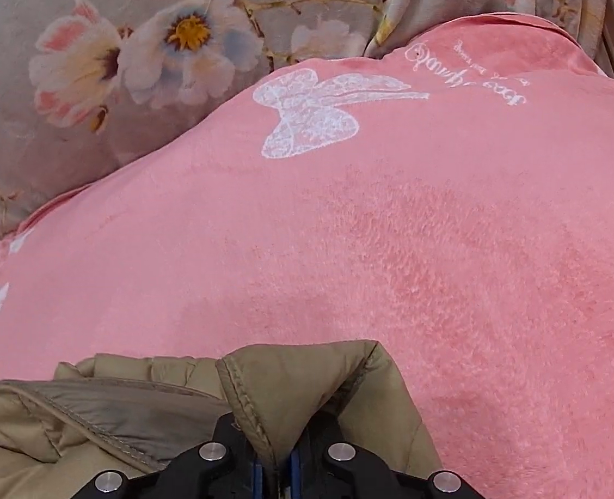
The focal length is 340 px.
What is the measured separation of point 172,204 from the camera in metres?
0.334

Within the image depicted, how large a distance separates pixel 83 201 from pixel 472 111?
0.551 m

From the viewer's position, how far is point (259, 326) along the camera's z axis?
183 mm

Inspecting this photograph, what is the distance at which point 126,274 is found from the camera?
0.910ft

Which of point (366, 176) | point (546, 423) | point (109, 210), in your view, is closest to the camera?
point (546, 423)

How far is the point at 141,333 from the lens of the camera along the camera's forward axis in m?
0.212

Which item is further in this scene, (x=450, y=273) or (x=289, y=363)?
(x=450, y=273)

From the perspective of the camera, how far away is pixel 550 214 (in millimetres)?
177

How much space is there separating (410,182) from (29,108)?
0.562m

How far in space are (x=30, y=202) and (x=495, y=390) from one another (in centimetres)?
77.1

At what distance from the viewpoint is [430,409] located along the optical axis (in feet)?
0.396

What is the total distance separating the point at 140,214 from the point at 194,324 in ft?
0.676

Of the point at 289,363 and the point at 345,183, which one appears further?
the point at 345,183

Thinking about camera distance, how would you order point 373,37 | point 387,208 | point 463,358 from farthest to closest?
point 373,37 > point 387,208 > point 463,358

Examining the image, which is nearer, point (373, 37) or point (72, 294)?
point (72, 294)

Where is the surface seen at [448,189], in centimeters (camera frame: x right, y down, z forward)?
(9.9, -4.5, 22.1)

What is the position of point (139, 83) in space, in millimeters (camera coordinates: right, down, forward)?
(-254, -275, 440)

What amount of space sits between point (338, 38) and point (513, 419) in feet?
1.937

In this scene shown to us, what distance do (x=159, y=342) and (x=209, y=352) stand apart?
4.6 cm

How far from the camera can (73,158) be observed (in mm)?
483

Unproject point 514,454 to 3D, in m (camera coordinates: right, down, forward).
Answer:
(0.083, 0.074, 0.094)

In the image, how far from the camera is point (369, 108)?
1.162 feet

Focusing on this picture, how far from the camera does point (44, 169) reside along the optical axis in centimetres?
47.1
